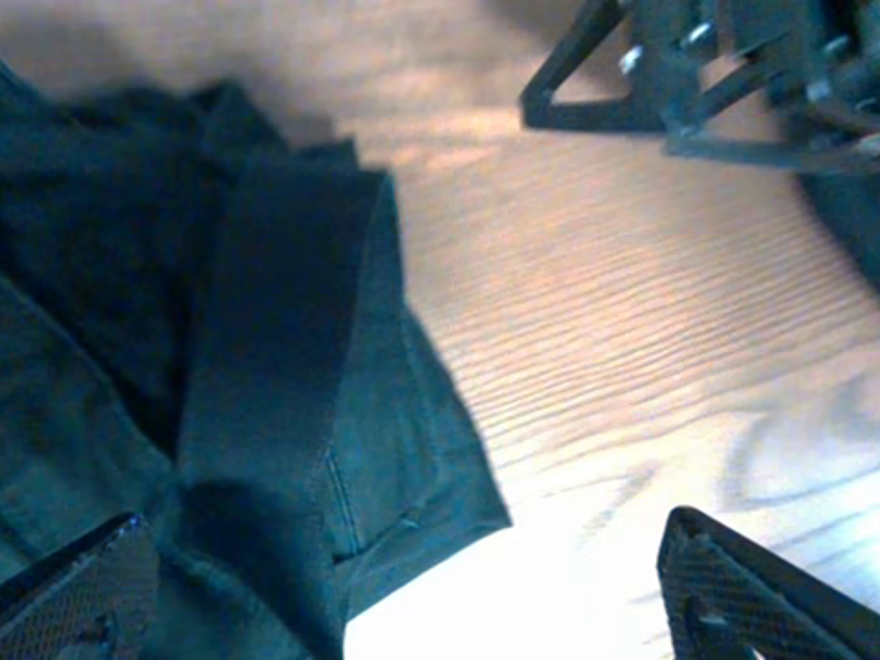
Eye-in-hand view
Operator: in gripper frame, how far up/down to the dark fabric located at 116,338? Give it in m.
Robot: Down: 0.042 m.
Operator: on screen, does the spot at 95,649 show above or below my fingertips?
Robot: Below.
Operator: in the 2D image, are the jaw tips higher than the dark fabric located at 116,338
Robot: Nope.
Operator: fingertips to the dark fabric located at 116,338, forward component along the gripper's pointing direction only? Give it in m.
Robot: 0.156 m.
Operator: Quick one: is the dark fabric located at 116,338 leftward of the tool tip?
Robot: Yep.
